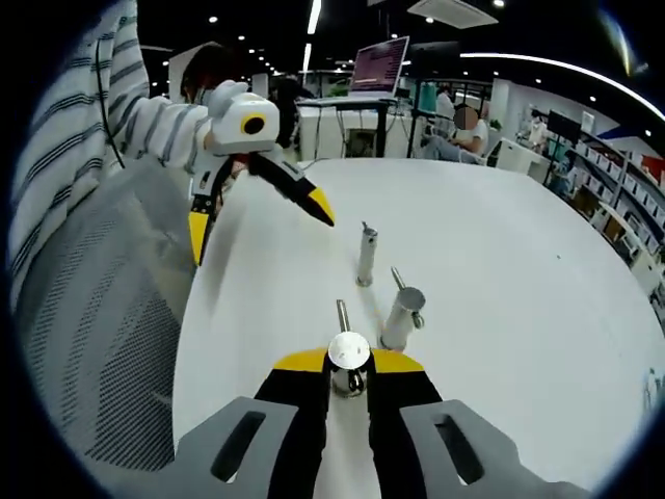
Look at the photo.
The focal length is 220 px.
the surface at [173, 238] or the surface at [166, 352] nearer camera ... surface at [166, 352]
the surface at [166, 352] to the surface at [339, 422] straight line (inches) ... 7.9
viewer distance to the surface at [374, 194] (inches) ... 15.4
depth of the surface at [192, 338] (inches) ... 6.5
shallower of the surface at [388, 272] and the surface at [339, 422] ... surface at [339, 422]
